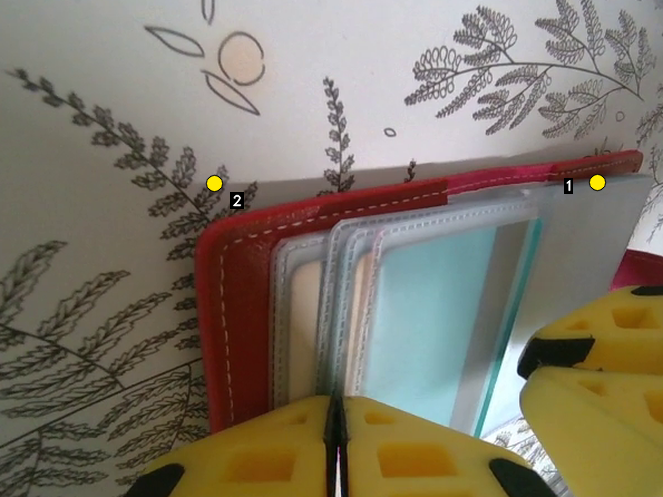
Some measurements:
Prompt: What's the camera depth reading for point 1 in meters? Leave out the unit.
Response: 0.133

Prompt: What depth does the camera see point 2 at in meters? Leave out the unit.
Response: 0.069

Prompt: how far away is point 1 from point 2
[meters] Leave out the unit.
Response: 0.119

